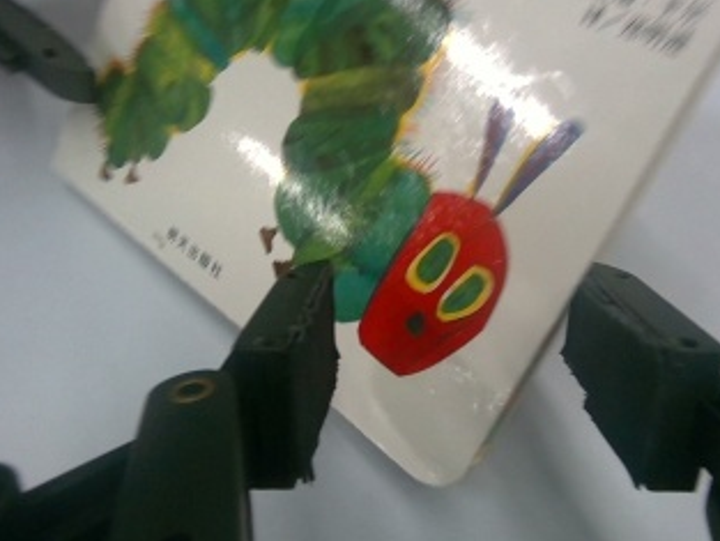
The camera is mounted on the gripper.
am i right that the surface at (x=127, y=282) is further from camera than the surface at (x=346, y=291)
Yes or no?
Yes.
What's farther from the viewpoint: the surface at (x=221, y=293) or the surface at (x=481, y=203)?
The surface at (x=221, y=293).
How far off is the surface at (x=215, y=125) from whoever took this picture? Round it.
Approximately 0.15 meters.
